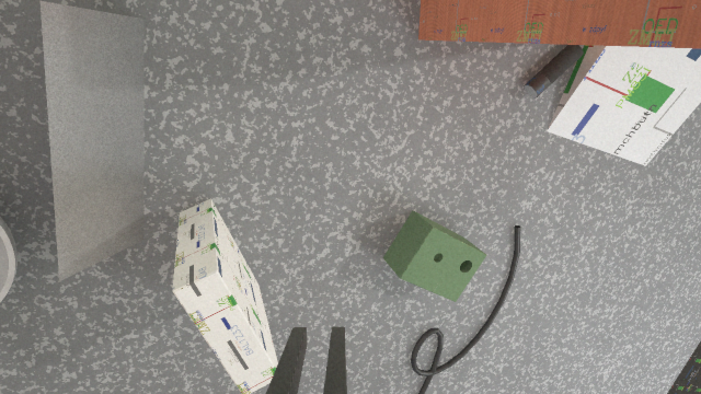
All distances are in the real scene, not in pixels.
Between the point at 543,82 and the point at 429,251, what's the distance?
around 0.16 metres

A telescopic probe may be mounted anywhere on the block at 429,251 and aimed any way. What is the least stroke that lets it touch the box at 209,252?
around 0.10 metres

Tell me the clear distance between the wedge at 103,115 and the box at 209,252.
around 0.02 metres

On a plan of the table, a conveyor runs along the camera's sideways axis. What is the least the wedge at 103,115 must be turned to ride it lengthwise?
around 81 deg

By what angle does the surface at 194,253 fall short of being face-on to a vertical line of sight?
around 90 deg

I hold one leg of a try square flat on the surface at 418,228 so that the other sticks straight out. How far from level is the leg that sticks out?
around 0 deg

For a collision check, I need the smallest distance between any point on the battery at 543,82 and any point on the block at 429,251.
around 0.13 metres

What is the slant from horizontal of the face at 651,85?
around 16 deg

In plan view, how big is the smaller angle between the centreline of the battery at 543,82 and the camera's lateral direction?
around 39 deg

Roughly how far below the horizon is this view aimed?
around 62 deg

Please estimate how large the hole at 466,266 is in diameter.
around 0.01 metres

